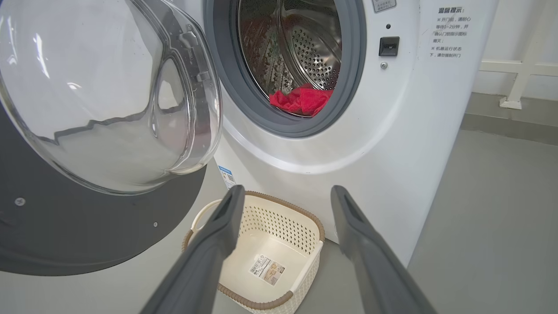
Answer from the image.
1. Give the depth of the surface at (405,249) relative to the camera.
38.6 centimeters
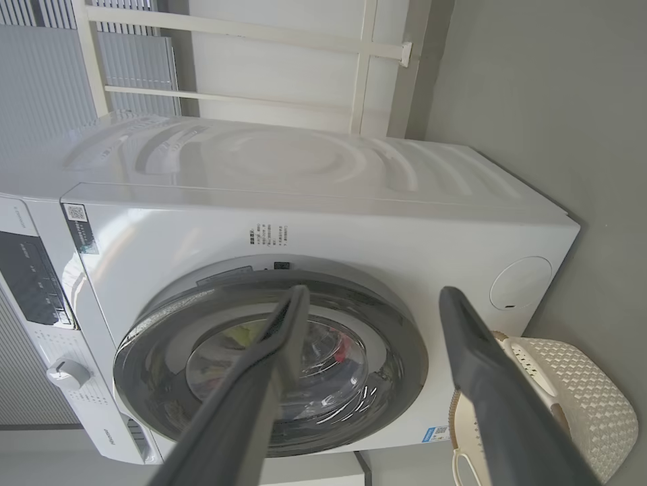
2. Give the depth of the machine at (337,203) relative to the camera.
41.2 centimeters
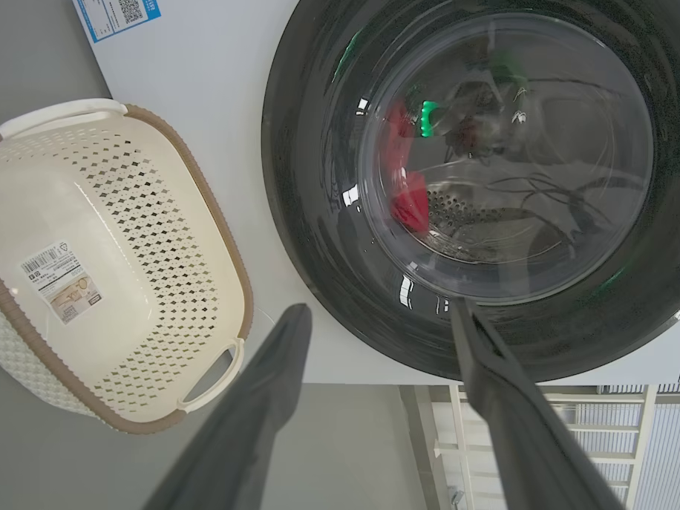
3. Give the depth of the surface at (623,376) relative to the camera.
39.6 centimeters
